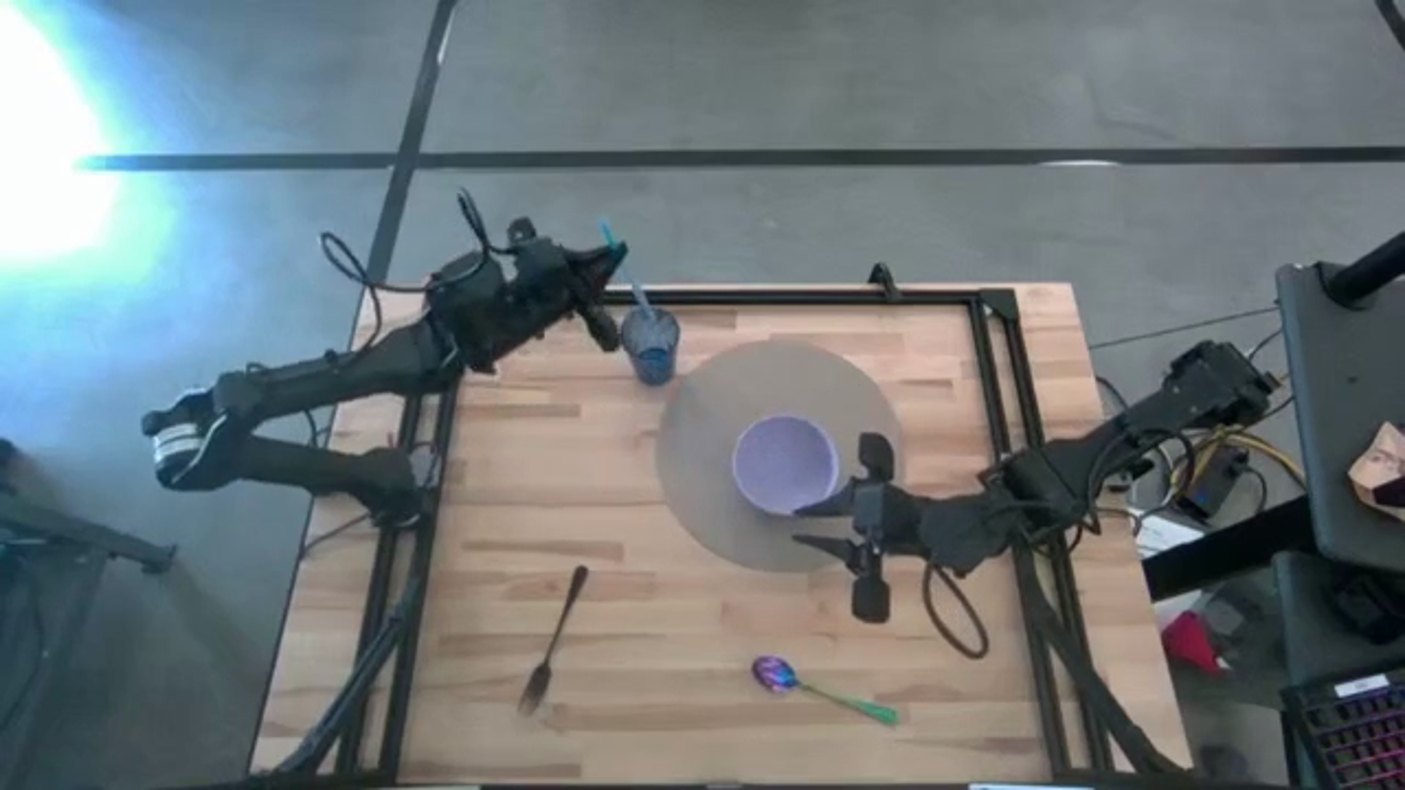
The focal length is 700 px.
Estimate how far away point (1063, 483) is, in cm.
62.8
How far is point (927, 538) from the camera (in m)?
0.661
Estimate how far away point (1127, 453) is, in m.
0.636
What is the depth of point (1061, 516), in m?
0.619
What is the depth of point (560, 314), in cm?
78.5
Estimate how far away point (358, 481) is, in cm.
87.1
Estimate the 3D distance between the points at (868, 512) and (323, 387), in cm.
54.3
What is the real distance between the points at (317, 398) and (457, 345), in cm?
14.8
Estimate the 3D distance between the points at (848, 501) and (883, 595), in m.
0.097
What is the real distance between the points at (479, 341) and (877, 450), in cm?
43.2
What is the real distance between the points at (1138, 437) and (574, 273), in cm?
60.0
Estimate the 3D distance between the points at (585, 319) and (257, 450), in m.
0.381
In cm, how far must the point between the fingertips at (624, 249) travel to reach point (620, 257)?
1.4
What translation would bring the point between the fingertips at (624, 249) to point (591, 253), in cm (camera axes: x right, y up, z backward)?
-3.6, -0.9, 1.9
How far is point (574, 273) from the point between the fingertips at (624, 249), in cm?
6.7
